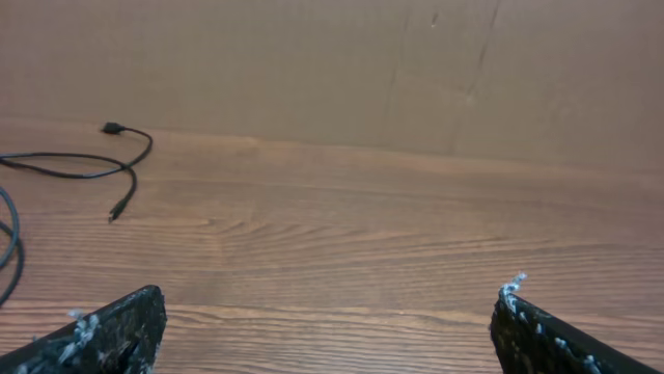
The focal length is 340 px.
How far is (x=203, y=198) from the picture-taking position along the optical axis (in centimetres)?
42.3

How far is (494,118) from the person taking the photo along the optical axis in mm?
630

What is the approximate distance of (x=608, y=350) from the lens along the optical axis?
63mm

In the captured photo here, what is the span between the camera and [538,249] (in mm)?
422

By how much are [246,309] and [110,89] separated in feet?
1.570

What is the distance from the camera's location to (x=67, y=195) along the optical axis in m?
0.394

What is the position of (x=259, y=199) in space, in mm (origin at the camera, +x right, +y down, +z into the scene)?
(-95, 16, 437)

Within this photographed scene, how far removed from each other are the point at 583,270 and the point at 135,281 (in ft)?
1.592

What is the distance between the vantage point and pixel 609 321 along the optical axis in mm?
332

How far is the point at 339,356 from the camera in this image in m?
0.264

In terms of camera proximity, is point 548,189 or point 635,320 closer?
point 635,320

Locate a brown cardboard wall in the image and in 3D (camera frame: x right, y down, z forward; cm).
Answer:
[342, 62], at (1.6, -20.8, 56.2)

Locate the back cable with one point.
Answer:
(52, 157)

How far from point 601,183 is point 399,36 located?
0.468m

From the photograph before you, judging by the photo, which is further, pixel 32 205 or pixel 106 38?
pixel 106 38

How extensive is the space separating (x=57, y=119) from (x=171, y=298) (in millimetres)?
475

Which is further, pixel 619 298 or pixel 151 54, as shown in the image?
pixel 151 54

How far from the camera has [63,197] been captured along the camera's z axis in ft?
1.275

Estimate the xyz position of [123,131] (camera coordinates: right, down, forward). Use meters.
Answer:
(-0.350, -0.094, 0.560)
